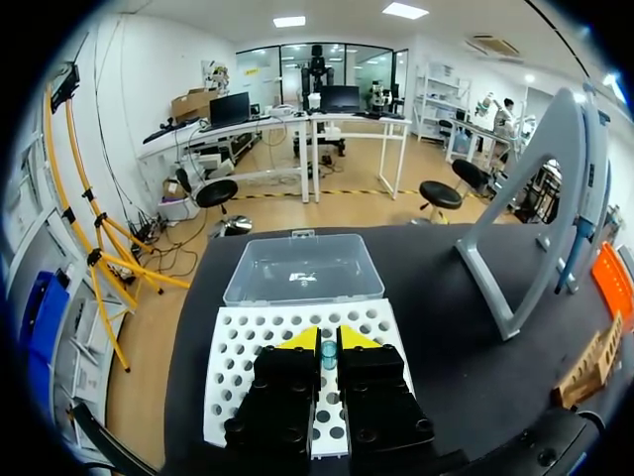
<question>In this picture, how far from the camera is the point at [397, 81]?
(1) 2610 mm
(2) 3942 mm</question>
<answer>(2)</answer>
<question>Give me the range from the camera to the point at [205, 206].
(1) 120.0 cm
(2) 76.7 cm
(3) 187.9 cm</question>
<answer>(1)</answer>
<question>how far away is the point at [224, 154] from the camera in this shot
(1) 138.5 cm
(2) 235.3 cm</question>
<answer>(2)</answer>
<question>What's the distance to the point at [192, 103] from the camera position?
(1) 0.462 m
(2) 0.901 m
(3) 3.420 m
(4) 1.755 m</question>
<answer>(4)</answer>
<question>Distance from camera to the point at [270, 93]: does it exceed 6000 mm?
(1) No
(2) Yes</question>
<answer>(1)</answer>
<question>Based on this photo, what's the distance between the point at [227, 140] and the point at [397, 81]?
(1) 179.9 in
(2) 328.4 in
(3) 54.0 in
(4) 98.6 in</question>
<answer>(1)</answer>
